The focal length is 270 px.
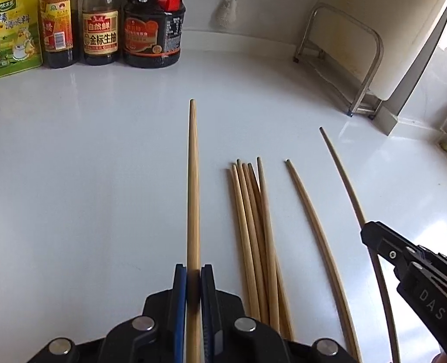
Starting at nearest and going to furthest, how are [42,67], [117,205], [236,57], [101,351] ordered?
[101,351] → [117,205] → [42,67] → [236,57]

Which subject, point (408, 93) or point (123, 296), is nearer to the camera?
point (123, 296)

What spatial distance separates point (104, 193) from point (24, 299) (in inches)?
4.82

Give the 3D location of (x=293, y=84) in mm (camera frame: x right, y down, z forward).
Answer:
(138, -187, 478)

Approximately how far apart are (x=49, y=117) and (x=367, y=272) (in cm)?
41.9

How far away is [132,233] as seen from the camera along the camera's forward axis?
211 mm

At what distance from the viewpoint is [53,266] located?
17.3cm

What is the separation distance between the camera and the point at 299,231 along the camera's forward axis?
0.828ft

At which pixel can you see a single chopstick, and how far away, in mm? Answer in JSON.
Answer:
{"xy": [322, 240], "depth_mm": 250}

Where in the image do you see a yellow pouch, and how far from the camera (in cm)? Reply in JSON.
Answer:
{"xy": [9, 31], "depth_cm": 30.3}

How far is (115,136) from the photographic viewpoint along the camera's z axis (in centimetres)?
28.3

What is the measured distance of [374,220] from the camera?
291mm

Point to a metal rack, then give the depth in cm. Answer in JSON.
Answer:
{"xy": [346, 53], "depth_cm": 43.2}

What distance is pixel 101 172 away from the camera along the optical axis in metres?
0.24

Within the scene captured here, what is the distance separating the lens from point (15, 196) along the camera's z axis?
0.20 meters

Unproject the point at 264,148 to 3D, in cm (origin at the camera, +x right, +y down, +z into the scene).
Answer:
(5.1, -4.1, 32.3)

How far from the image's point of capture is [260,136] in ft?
1.11

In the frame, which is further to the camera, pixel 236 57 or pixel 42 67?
pixel 236 57

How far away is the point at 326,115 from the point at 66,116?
40.2 centimetres

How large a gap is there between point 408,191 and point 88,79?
53.6 cm
